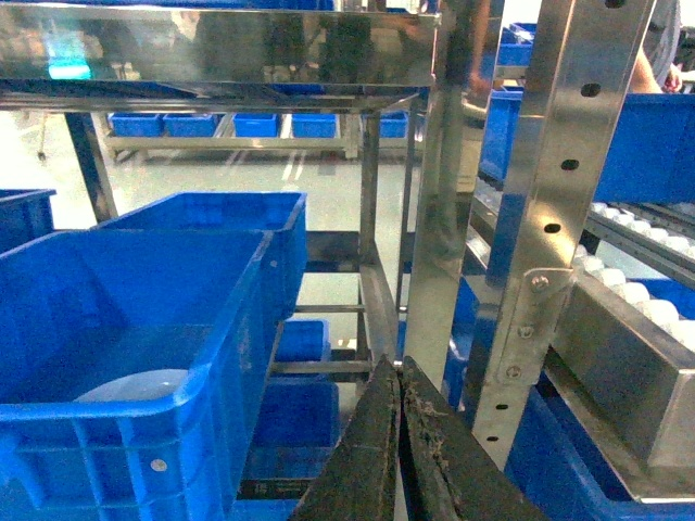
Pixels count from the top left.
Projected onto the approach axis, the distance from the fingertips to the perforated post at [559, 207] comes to 23 cm.
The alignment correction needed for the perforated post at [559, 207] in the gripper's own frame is 14 cm right and 5 cm down.
